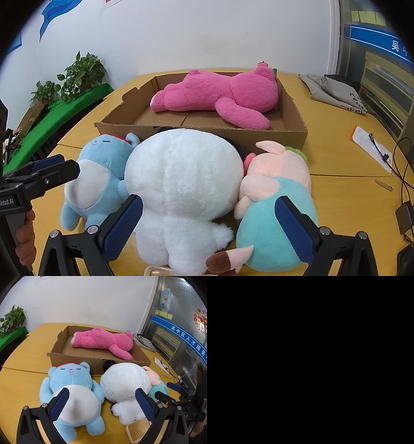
| the spot at pixel x=68, y=351 distance from the pink-and-teal pig plush @ x=155, y=380 | 0.40 meters |
| greater camera distance (the blue bear plush @ x=72, y=387, the pink plush @ x=103, y=340) | The pink plush |
| the white plush @ x=124, y=384 distance from viewpoint | 0.18 meters |
| the pink-and-teal pig plush @ x=155, y=380 distance from viewpoint | 0.23 meters |
| the spot at pixel x=45, y=393 z-depth | 0.14 meters |
